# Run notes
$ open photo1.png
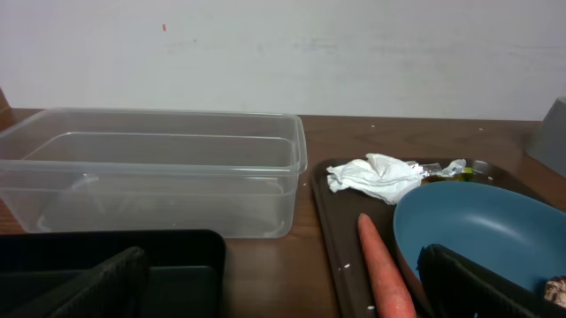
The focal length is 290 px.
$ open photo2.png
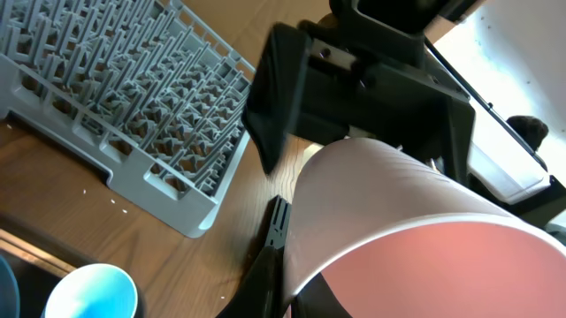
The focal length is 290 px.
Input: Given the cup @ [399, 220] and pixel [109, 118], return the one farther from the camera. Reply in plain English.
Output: Of the pair the cup @ [399, 220] and pixel [109, 118], the one farther out is pixel [109, 118].
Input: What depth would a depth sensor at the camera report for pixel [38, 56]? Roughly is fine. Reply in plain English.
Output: Pixel [38, 56] lies at roughly 18in from the camera.
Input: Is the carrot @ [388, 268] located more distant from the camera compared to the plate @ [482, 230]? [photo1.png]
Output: No.
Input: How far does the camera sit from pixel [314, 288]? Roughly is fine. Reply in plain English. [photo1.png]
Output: Measured from the camera, pixel [314, 288] is 11in away.
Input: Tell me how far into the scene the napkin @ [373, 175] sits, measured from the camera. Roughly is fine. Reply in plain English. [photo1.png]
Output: From the lens, the napkin @ [373, 175] is about 15in away.
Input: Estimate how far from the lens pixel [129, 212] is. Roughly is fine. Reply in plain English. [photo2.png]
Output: Pixel [129, 212] appears at a camera distance of 17in.
